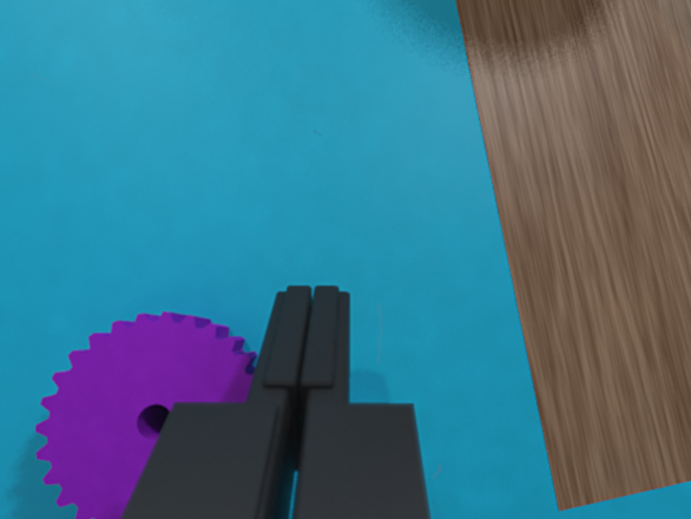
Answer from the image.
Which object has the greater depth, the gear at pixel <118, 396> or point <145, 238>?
point <145, 238>
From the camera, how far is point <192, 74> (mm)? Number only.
138
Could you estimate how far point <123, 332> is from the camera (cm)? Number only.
10.2
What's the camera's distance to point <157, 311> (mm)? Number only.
125
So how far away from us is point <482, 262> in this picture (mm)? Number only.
139
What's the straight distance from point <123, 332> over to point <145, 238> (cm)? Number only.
3.5
